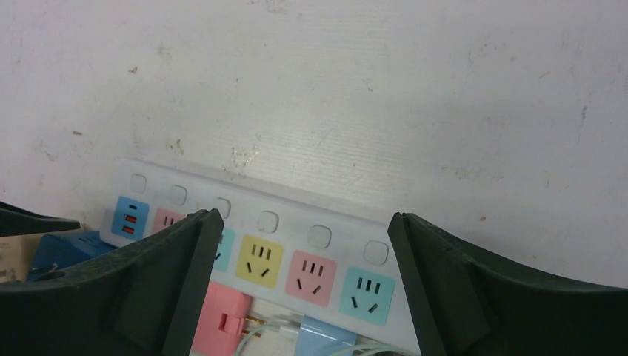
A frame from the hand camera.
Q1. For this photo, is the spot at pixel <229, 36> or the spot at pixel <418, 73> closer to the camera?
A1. Going with the spot at pixel <418, 73>.

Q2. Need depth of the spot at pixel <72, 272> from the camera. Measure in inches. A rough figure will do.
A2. Looks like 3 inches.

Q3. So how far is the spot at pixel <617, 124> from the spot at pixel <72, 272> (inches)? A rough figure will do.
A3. Somewhere around 12 inches.

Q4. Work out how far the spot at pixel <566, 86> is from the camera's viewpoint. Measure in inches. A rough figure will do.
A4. Depth: 9 inches.

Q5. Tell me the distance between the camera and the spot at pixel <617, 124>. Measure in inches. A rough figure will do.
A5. Looks like 9 inches.

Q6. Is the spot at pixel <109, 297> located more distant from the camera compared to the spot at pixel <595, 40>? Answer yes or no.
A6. No.

